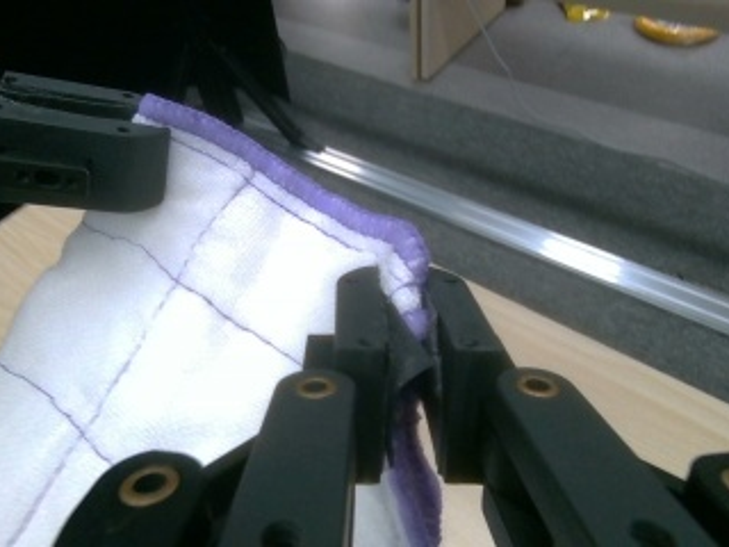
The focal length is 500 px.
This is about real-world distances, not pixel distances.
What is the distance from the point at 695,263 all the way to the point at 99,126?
1.28 metres

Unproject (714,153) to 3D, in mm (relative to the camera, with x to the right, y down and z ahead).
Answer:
(907, -311, 1303)

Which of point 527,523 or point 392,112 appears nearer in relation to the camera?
point 527,523

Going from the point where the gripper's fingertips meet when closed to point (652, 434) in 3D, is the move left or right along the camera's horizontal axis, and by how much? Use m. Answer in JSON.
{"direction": "right", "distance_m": 0.173}

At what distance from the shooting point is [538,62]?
1625 millimetres

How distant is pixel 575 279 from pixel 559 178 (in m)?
0.32

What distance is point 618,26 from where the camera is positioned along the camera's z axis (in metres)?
1.71

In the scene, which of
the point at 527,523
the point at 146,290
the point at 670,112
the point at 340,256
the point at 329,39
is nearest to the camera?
the point at 527,523

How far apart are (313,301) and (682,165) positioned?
146.0cm

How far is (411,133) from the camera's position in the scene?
1.47 meters

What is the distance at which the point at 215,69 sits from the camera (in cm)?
144.0

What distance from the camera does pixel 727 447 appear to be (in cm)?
30.2

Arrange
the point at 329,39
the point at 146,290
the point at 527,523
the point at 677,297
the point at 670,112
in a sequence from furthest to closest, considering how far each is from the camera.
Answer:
the point at 329,39, the point at 670,112, the point at 677,297, the point at 146,290, the point at 527,523

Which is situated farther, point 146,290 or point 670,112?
point 670,112

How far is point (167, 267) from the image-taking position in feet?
0.46

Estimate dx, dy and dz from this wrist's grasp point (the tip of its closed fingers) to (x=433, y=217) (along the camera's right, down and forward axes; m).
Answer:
(0.169, -0.148, 1.149)

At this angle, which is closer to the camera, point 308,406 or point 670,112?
point 308,406

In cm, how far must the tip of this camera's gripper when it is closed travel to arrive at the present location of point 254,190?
4.9

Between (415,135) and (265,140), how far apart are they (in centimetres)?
45.8

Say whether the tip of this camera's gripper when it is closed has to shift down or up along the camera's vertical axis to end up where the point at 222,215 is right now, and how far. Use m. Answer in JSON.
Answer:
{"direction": "up", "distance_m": 0.022}

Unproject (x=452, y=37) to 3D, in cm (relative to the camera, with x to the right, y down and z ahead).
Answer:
(29.0, -78.4, 164.8)

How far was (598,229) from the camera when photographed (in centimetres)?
119.3

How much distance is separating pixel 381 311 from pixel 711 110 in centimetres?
169.9

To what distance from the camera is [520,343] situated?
35.5cm

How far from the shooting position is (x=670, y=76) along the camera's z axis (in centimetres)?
151.5

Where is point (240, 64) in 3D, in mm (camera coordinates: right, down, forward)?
(-359, -603, 1417)

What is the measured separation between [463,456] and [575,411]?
2.1 cm
